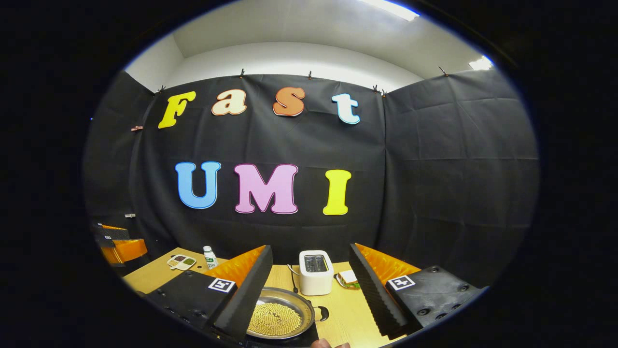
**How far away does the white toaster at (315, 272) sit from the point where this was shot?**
18.2 inches.

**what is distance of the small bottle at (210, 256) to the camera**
19.9 inches.

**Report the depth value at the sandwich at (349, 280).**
20.0 inches.

